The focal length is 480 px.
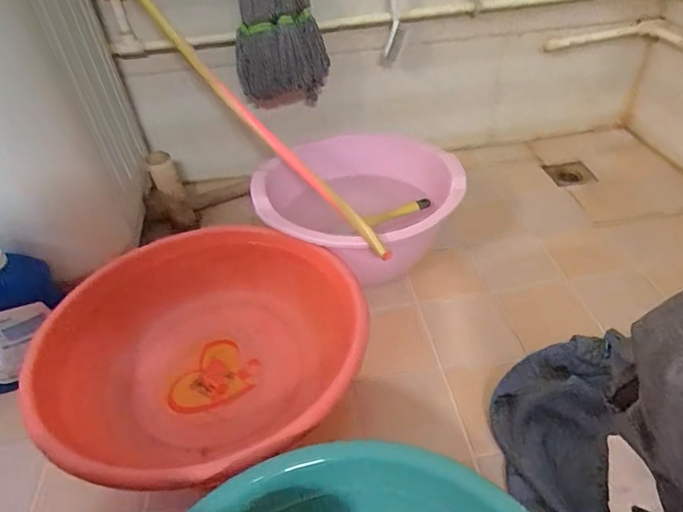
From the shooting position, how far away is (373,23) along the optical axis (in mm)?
1059

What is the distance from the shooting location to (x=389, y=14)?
1040 millimetres

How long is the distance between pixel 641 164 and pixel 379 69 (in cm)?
71.9

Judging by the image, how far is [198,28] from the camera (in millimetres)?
1001

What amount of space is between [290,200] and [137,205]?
12.64 inches

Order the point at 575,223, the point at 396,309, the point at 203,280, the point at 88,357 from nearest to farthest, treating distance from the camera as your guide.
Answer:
the point at 88,357, the point at 203,280, the point at 396,309, the point at 575,223

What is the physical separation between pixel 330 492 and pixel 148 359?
1.229ft

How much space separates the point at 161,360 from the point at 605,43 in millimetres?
1278

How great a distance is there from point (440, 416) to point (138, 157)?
2.537 ft

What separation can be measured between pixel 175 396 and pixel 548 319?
2.192ft

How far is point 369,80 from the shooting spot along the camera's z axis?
114.4 cm

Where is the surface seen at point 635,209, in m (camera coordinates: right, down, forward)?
(0.686, -0.107, 1.094)

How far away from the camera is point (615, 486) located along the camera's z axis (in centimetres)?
47.6

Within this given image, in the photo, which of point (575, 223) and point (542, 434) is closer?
point (542, 434)

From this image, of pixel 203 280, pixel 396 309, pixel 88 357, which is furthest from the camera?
pixel 396 309

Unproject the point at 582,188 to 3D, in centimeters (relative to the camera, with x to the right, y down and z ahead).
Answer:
(60.5, -16.9, 118.6)

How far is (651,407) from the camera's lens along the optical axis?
14.25 inches

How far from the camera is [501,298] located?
0.90 metres

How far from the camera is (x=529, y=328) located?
0.88m

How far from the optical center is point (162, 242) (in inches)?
32.91

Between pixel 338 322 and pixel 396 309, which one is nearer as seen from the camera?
pixel 338 322

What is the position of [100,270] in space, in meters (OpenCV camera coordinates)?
(-0.387, 0.025, 0.796)
